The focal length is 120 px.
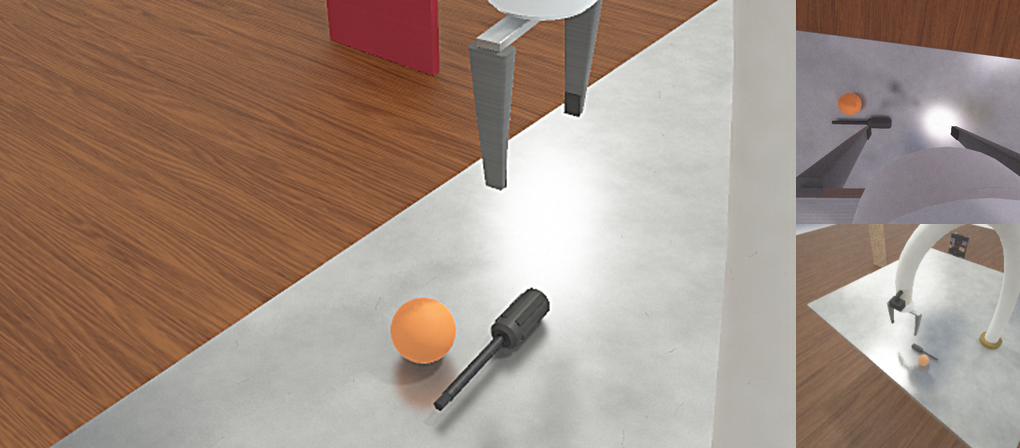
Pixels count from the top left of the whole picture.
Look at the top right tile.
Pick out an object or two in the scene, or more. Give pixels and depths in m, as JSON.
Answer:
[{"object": "ball", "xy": [849, 103], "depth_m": 0.206}, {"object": "screwdriver", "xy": [870, 122], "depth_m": 0.238}]

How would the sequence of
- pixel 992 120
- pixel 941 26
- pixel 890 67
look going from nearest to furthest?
pixel 890 67 < pixel 992 120 < pixel 941 26

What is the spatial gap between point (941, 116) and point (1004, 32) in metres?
1.239

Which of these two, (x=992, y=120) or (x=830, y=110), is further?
(x=992, y=120)

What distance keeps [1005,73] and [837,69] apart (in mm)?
340

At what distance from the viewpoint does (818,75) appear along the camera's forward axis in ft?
0.749

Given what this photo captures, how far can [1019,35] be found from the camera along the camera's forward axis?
108.6 cm

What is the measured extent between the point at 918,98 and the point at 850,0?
1.136 m

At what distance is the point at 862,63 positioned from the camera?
0.234 meters

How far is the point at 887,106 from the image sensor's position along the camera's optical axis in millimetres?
256

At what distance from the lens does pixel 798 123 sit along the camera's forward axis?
0.241 meters

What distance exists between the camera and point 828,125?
0.249 m

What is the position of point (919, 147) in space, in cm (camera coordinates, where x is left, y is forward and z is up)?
(-2.5, 28.2, -8.1)

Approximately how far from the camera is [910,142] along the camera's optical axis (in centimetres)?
27.7

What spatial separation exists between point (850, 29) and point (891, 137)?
1055 mm

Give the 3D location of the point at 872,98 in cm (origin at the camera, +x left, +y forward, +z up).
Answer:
(7.5, 24.9, 2.8)

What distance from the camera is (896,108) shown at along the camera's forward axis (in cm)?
25.9
